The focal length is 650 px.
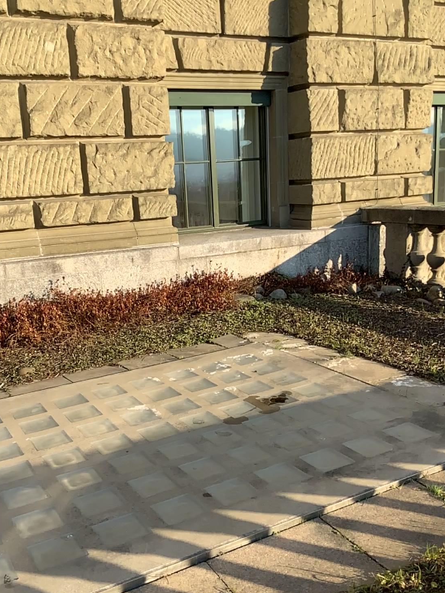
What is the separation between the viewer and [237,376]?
3.98 meters

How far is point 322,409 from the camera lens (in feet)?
11.1

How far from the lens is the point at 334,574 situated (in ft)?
6.93

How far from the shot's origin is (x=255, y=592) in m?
2.05

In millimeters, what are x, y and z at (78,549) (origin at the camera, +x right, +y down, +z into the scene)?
(-513, 905, 2266)

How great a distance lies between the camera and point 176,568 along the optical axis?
2.16 metres

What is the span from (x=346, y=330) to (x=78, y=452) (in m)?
2.44

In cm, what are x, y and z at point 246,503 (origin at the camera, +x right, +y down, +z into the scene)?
(10, 82, 254)

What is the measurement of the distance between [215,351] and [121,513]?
6.86ft

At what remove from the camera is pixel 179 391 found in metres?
3.78

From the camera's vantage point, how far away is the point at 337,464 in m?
2.81

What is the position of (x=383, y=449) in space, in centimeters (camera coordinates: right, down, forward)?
(73, 69, 293)

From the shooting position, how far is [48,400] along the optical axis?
3783 millimetres

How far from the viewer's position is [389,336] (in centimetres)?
463
